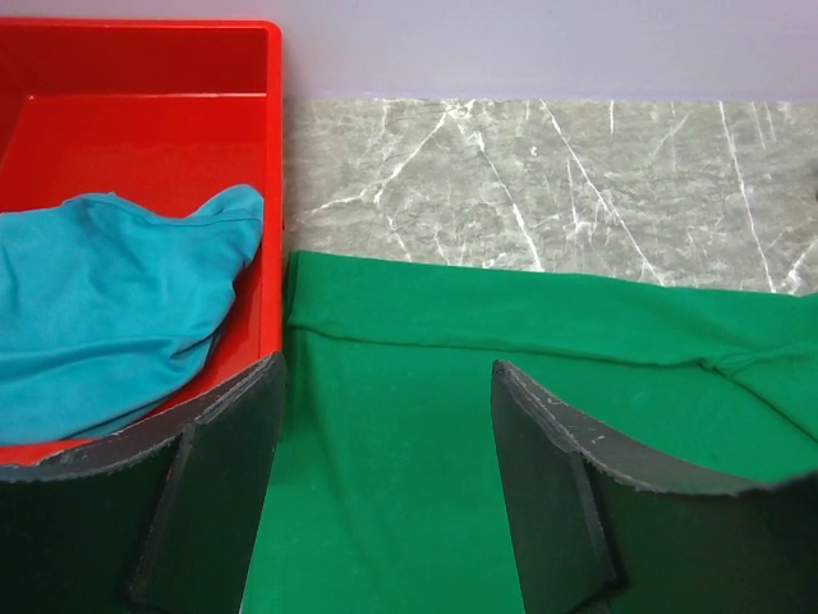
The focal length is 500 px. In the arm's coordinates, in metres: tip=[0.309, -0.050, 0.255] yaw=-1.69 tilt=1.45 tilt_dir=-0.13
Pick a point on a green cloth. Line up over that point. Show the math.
Green cloth: pixel (385, 517)
Going straight down, the gripper lands at: (367, 517)
Offset right in the picture ≈ 0.013 m
Offset up in the picture ≈ 0.001 m
Picture right, in the arm's axes = (cos(yaw), sin(yaw)) = (cos(-1.69), sin(-1.69)) = (-0.119, -0.993)
Picture up, in the arm's axes = (-sin(yaw), cos(yaw)) = (0.993, -0.119)
Move = offset right × picture right + offset up × picture up = 0.013 × (-0.119, -0.993) + 0.001 × (0.993, -0.119) = (-0.001, -0.013) m
New position = tip + move = (0.309, -0.050) + (-0.001, -0.013) = (0.308, -0.063) m
Length of the move = √((-0.001)² + (-0.013)²) = 0.013 m
Already lined up (within 0.02 m)? 0.013 < 0.02, so yes
